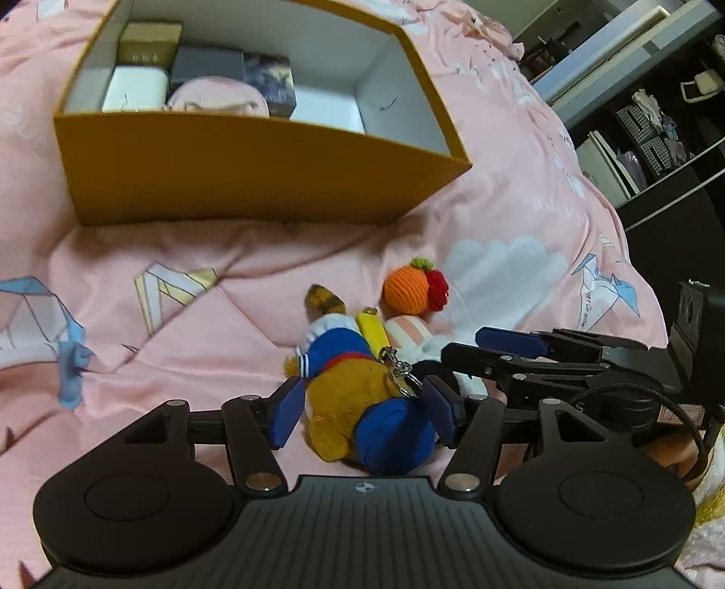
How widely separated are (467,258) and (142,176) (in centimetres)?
27.4

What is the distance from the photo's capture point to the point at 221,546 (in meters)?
0.041

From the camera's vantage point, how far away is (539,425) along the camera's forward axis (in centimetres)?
8.0

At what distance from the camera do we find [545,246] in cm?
30.6

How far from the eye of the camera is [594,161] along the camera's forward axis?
5.539ft

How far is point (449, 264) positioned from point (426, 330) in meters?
0.070

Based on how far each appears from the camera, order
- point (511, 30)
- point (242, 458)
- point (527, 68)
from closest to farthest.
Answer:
point (242, 458)
point (511, 30)
point (527, 68)

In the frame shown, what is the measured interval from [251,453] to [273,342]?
176 mm

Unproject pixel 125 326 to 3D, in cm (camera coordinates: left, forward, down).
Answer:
(15.1, 17.6, 1.5)

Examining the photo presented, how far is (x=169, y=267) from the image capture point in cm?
20.6

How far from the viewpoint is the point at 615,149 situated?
5.144ft

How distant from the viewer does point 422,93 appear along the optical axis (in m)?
0.289

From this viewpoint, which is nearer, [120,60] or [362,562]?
[362,562]

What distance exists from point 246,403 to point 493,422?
7.4 cm

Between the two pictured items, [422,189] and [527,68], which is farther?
[527,68]

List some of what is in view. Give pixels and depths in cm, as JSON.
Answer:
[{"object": "orange crocheted fruit", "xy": [405, 290], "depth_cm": 28.2}, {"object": "pink pouch", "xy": [217, 97], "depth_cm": 21.2}, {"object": "orange cardboard box", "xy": [254, 177], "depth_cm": 20.7}]

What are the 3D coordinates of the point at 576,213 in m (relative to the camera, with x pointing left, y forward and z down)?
(-0.255, 0.338, -0.107)

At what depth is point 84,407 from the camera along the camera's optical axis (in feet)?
0.448
